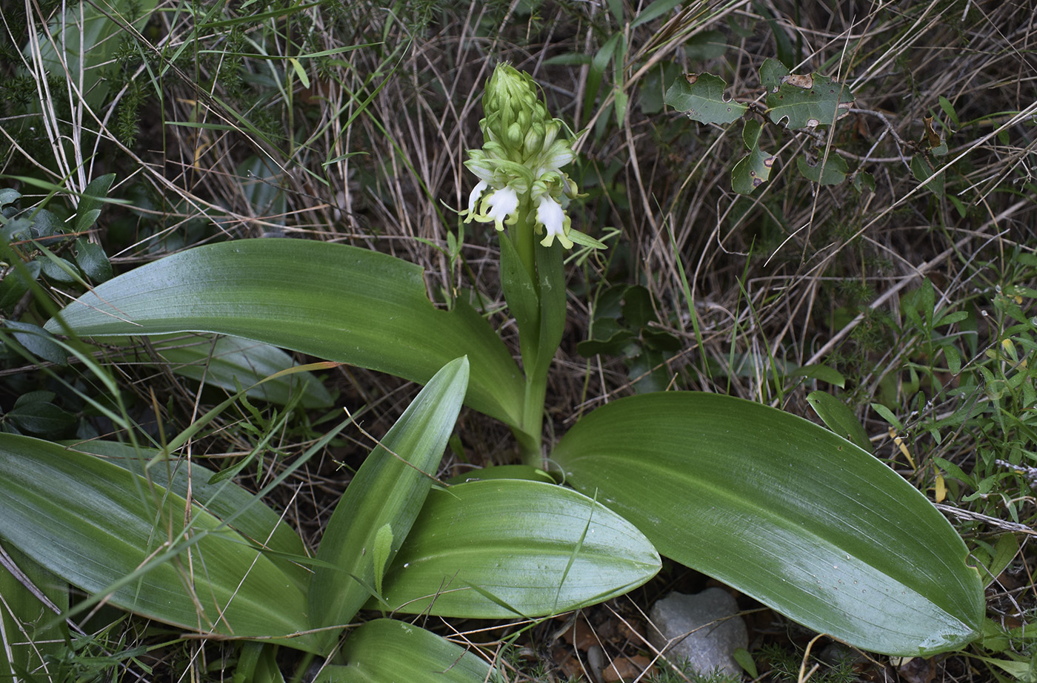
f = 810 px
the gray rock distance from lens: 39 centimetres
camera-to-thick green stem at (533, 418) distance: 44 centimetres
depth reading for the flowering spike: 37 centimetres
estimated depth of the broad green leaf at (308, 313): 39 centimetres
the surface at (1028, 566) z distance from camera: 38 centimetres
straight-line distance the thick green stem at (533, 418) to the flowering spike at (520, 160): 15 centimetres
z offset the surface at (438, 269) from the surface at (257, 275): 13 centimetres
